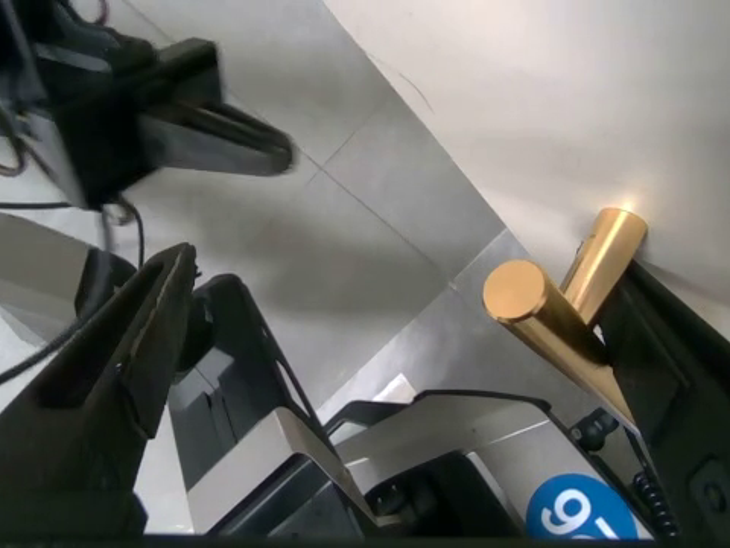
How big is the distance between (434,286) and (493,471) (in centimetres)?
40.0

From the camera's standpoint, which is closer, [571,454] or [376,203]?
[571,454]

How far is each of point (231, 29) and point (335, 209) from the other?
10.72 inches

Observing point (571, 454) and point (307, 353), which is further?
point (307, 353)

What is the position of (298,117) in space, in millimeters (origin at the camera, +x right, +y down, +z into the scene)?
(-79, -187, 596)

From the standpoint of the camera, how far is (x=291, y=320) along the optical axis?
2.689ft

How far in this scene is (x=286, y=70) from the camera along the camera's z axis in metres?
0.563

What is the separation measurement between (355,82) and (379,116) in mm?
60

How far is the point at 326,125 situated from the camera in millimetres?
619

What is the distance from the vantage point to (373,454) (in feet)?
2.109

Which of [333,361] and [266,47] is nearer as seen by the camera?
[266,47]

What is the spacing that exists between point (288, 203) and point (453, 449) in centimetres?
37.5

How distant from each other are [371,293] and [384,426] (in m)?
0.250

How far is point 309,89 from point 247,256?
0.250 meters

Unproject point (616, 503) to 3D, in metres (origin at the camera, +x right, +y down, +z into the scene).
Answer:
(0.234, 0.213, 0.467)

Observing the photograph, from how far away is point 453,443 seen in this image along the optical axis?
1.910ft

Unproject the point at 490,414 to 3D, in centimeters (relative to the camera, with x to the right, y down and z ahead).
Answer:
(14.2, 15.9, 56.5)

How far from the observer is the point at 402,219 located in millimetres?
769

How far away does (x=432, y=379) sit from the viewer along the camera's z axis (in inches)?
34.58

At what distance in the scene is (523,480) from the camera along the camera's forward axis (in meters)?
0.521

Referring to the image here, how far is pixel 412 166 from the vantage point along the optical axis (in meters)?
0.719
